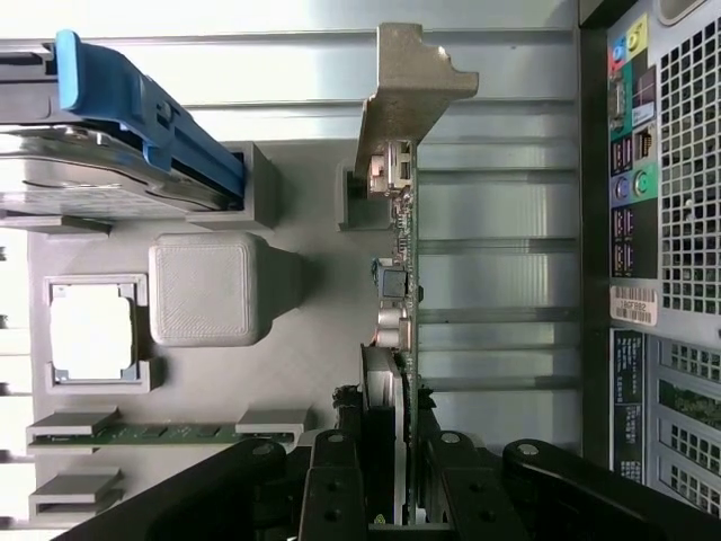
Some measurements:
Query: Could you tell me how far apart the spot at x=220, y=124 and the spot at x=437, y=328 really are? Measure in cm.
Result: 17.3 centimeters
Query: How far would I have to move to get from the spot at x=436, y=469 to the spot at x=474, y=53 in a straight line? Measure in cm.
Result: 23.5 centimeters
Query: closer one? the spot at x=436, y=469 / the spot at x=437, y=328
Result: The spot at x=436, y=469
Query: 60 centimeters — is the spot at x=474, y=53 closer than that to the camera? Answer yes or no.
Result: Yes
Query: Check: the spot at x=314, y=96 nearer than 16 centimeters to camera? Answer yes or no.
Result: No
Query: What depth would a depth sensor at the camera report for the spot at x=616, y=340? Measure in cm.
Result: 23.7 centimeters
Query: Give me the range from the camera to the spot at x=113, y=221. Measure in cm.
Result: 24.7 centimeters
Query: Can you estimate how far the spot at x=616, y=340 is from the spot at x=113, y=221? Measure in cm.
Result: 28.5 centimeters
